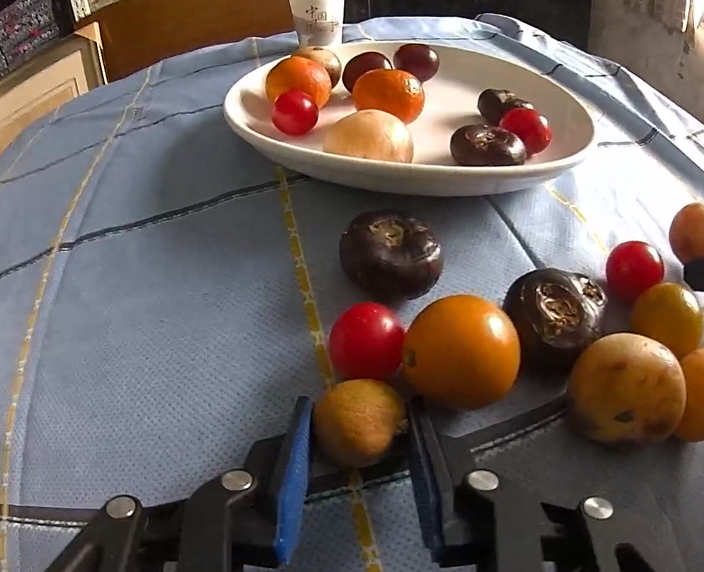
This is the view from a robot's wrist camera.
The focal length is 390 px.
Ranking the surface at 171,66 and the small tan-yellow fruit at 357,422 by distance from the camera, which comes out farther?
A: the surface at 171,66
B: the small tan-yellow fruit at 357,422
A
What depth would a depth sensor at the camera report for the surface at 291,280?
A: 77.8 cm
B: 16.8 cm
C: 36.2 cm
B
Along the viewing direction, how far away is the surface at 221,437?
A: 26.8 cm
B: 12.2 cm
B
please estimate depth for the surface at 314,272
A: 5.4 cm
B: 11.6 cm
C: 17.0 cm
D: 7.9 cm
C
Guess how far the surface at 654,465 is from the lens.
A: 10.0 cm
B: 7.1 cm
A
